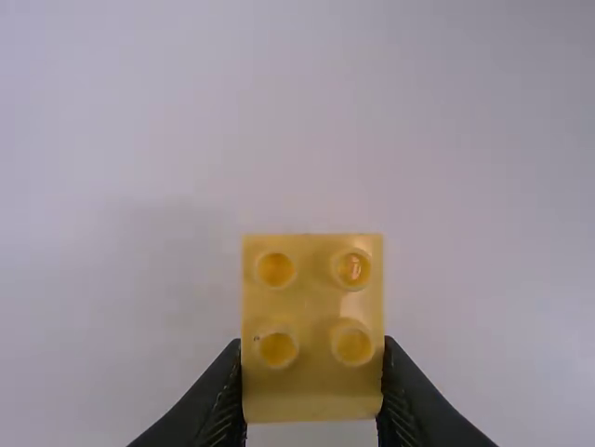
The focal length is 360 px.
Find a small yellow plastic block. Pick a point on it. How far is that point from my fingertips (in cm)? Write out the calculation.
Where the fingertips would meet: pixel (307, 358), depth ≈ 9.5 cm
Small yellow plastic block: pixel (312, 331), depth ≈ 7.9 cm
Forward = object depth − fingertip depth = 7.9 − 9.5 = -1.6 cm
Right of the fingertips ≈ 0.1 cm
Down from the fingertips ≈ -1.2 cm
Straight-line distance = √(forward² + right² + down²) = √((-1.6)² + 0.1² + (-1.2)²) = 2.0 cm
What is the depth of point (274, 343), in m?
0.080
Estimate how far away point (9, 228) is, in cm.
15.1
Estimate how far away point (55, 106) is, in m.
0.156
